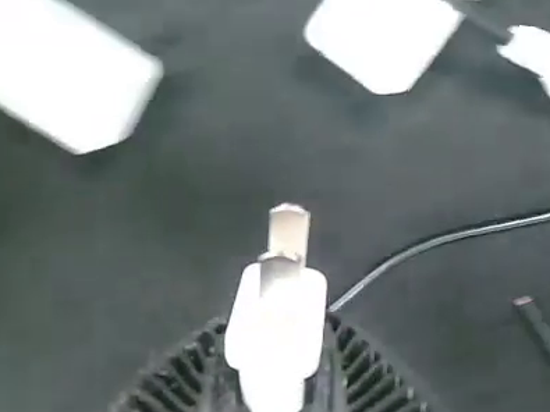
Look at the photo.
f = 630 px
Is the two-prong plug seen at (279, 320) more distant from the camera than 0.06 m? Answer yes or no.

yes

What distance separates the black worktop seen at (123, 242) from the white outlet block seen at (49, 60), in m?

around 0.068 m

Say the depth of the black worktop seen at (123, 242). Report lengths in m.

around 0.227 m

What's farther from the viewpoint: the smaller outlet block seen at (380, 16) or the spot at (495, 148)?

the spot at (495, 148)

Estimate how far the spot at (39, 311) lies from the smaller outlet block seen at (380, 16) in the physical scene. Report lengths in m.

around 0.158 m

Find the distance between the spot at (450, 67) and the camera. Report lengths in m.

around 0.206 m

